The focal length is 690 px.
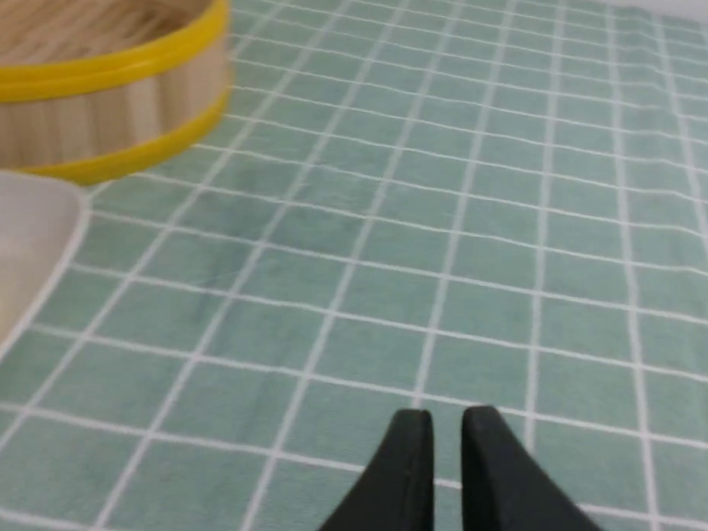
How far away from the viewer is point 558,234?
1.277 feet

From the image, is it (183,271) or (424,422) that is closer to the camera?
(424,422)

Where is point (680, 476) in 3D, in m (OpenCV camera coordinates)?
(0.130, 0.084, 0.266)

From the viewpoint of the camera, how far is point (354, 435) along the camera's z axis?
277mm

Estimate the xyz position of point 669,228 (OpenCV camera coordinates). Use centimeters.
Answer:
(18.7, -2.2, 39.9)

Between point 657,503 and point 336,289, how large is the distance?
0.171m

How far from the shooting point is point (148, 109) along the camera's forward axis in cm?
39.6

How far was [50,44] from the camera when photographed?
472mm

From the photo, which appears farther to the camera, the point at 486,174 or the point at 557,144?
the point at 557,144

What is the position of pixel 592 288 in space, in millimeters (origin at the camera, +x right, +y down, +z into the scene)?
(124, 12, 354)

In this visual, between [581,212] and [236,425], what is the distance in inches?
9.56

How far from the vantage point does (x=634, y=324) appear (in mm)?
334

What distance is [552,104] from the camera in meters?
0.516

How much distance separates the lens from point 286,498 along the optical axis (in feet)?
0.835

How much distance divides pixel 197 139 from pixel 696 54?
1.495 ft

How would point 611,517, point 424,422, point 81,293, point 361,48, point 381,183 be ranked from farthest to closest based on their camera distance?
point 361,48 > point 381,183 > point 81,293 > point 611,517 > point 424,422

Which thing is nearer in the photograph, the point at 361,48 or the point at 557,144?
the point at 557,144

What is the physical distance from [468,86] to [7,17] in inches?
12.73

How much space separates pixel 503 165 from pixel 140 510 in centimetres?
29.9

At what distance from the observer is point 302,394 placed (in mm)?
292

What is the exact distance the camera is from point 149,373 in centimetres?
29.8

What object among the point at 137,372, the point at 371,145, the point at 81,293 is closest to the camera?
the point at 137,372

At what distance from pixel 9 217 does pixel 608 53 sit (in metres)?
0.486
